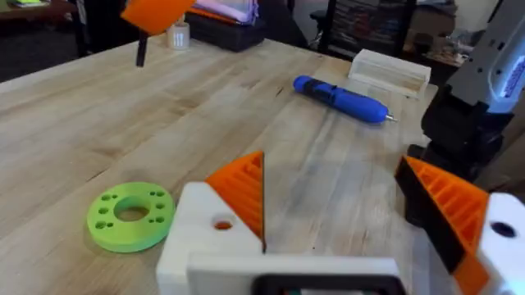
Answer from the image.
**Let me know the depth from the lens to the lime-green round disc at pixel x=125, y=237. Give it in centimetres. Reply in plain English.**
The estimated depth of the lime-green round disc at pixel x=125, y=237 from the camera is 29 centimetres.

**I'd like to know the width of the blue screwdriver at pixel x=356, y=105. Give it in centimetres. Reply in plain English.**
Width-wise, the blue screwdriver at pixel x=356, y=105 comes in at 4 centimetres.

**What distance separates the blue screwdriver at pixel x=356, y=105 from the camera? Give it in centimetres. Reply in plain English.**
The camera is separated from the blue screwdriver at pixel x=356, y=105 by 58 centimetres.

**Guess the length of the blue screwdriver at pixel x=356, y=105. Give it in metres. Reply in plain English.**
The span of the blue screwdriver at pixel x=356, y=105 along its longest direction is 0.22 metres.

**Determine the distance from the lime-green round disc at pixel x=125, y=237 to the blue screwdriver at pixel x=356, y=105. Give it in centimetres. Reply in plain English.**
Taking depth into account, the lime-green round disc at pixel x=125, y=237 and the blue screwdriver at pixel x=356, y=105 are 46 centimetres apart.

